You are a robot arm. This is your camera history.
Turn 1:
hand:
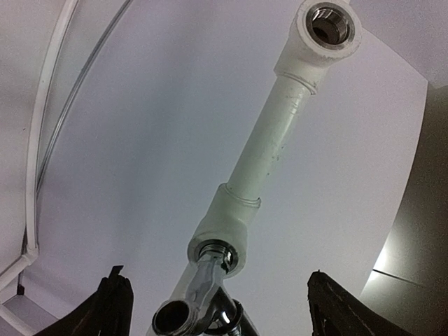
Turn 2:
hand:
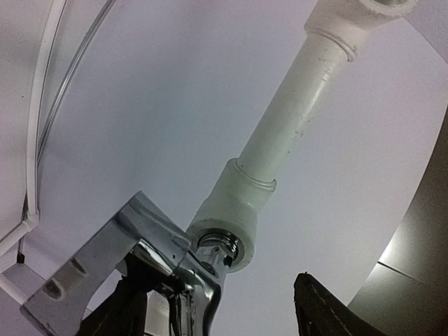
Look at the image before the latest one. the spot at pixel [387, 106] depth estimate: 56.2 centimeters
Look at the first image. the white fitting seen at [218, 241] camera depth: 15.1 centimeters
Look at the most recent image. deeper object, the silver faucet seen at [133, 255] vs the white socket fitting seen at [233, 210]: The white socket fitting
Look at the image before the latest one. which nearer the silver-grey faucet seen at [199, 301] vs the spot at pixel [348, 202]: The silver-grey faucet seen at [199, 301]
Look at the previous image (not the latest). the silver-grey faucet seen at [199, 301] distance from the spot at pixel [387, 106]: 71.4 centimeters
